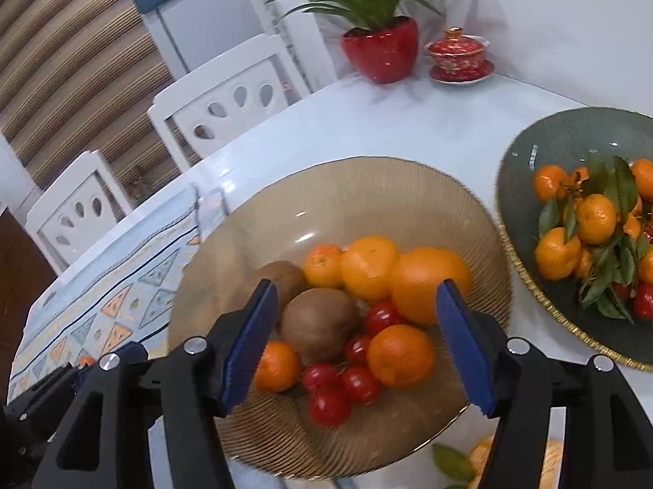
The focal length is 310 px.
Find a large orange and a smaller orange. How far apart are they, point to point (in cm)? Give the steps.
Large orange: at (367, 264), depth ~ 23.6 cm
Smaller orange: at (279, 367), depth ~ 20.2 cm
Difference across the image ~ 9.7 cm
Depth difference = 23.6 - 20.2 = 3.4 cm
Straight-line distance = sqrt(difference across the image**2 + depth difference**2) = sqrt(9.7**2 + 3.4**2) = 10.3 cm
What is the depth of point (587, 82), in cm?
34.2
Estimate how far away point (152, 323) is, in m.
0.300
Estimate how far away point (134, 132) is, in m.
1.458
